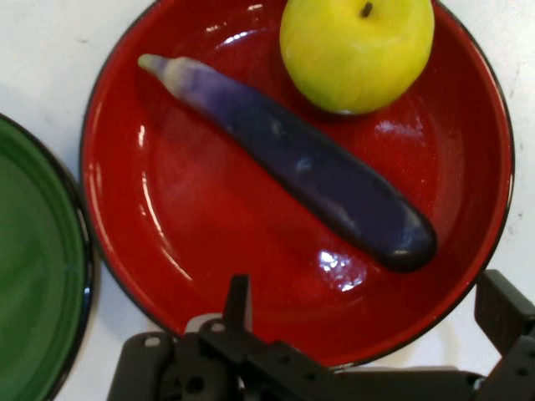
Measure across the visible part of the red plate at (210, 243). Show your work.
Real size ≈ 24.0 cm
Opposite edges: (83, 183), (511, 183)
Apparent size = 511 − 83 = 428 px
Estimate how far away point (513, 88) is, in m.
0.328
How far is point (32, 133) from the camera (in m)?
0.329
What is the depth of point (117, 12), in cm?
34.1
